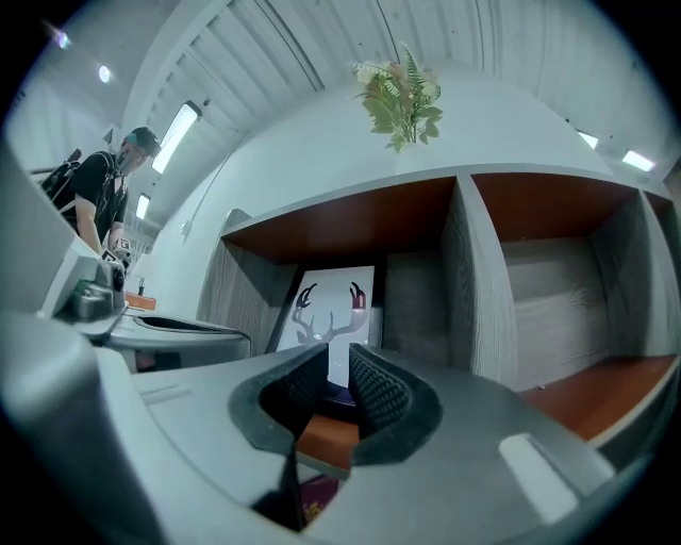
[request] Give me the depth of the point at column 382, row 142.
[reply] I'd estimate 13.2 inches.
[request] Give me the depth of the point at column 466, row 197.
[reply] I'd estimate 3.6 inches.
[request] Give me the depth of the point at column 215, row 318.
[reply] I'd estimate 7.5 inches.
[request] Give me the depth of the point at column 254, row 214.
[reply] I'd estimate 17.7 inches.
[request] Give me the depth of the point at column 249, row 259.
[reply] I'd estimate 10.2 inches.
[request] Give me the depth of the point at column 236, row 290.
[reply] I'd estimate 9.1 inches.
